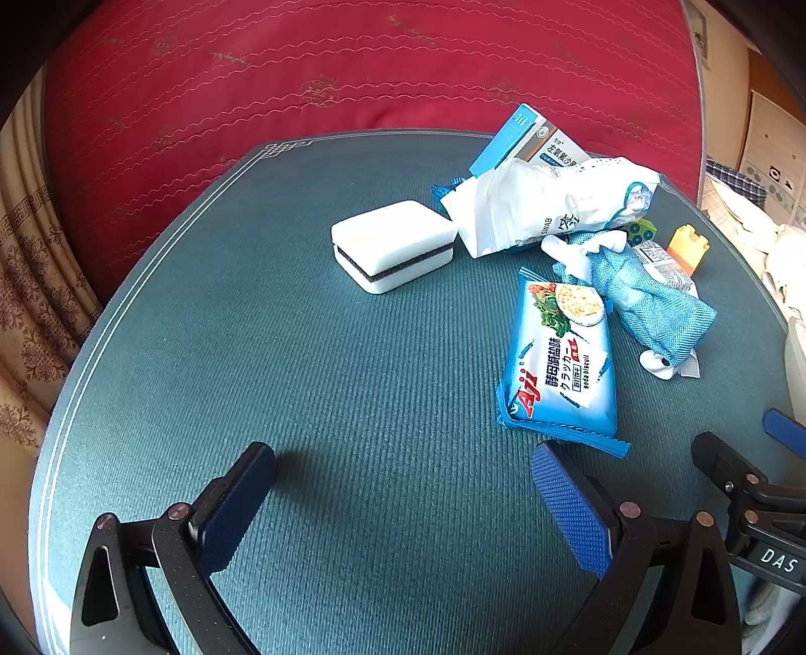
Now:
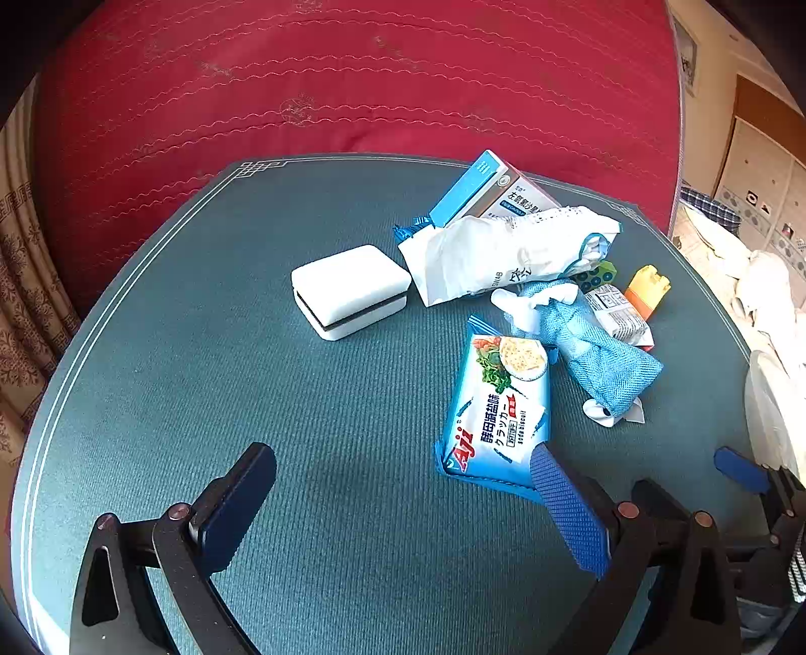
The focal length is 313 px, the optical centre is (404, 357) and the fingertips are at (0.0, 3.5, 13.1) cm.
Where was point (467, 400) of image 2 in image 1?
[528, 342]
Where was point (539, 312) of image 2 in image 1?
[590, 260]
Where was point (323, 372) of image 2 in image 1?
[369, 325]
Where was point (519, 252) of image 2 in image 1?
[566, 198]
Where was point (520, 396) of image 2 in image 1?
[581, 341]
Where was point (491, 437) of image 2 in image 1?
[556, 381]
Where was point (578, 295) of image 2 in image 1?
[626, 245]
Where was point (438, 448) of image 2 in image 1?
[500, 393]
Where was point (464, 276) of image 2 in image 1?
[512, 224]
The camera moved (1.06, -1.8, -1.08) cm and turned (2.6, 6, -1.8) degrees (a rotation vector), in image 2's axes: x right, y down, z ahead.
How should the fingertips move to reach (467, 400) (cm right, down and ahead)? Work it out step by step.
Match in image 1: (528, 342)
Lens distortion: small
Corrected for the turn = (528, 342) rotated by (-2.6, -6, 1.8) degrees = (492, 360)
Parallax in y = 360 - 400 = -40 px
Pixels from centre = 360 - 357 = 3 px
Depth = (focal length * move down - pixels from centre * move ahead) / parallax = (313 * (-1.8) - 3 * (-1.08)) / (-40) = (-563.4 - (-3.24)) / (-40) = -560.16 / (-40) = 14.0 cm
Right of the camera = (x - centre x) * depth / focal length = (467 - 404) * 14.0 / 313 = 2.8 cm
Down from the camera = (y - centre y) * depth / focal length = (400 - 357) * 14.0 / 313 = 1.9 cm
Offset = (right, down, depth) - fingertips = (2.8, 1.9, 14.0) - (0.0, 3.5, 13.1) = (2.8, -1.6, 0.9) cm
Between the fingers? maybe
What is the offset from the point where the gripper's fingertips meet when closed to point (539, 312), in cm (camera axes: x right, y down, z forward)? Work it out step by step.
Match in image 1: (590, 260)
Lens distortion: too large to triangulate
Depth: about 17.1 cm
Right of the camera: about 8.0 cm
Down from the camera: about -2.7 cm
Offset = (right, down, depth) - fingertips = (8.0, -2.7, 17.1) - (0.0, 3.5, 13.1) = (8.0, -6.2, 4.0) cm
Between the fingers? no
